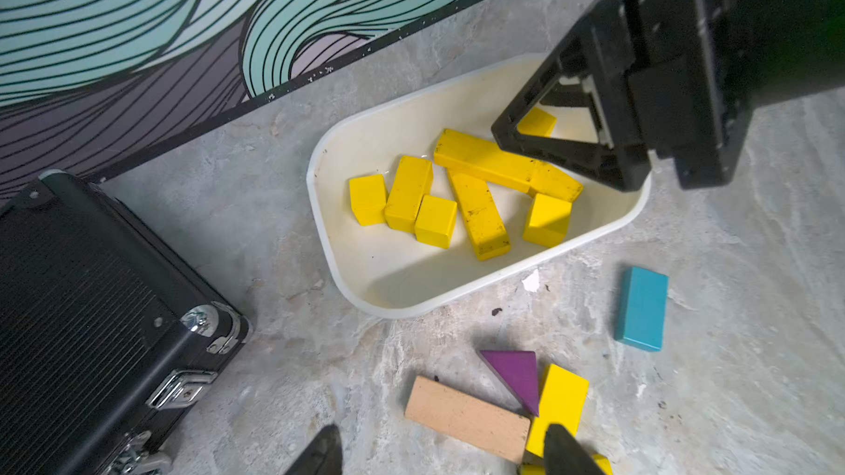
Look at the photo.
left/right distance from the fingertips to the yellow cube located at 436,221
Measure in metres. left 0.004 meters
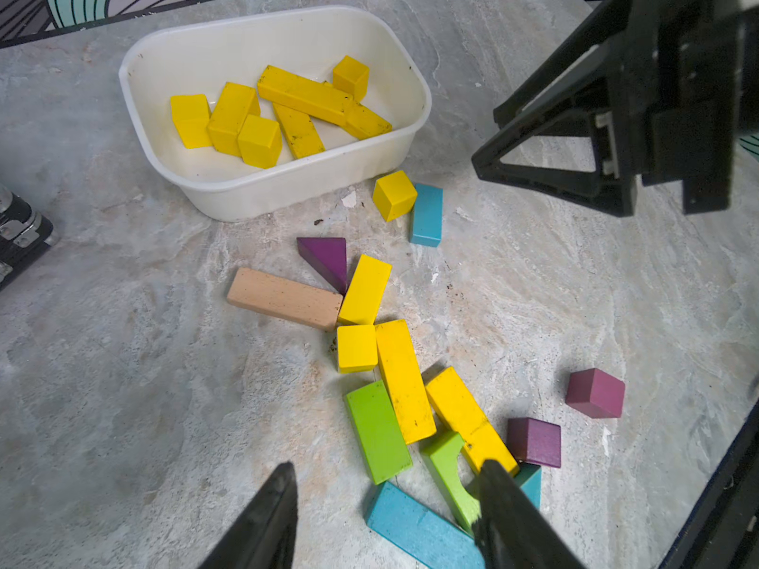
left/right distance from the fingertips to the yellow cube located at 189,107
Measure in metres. left 0.180 meters
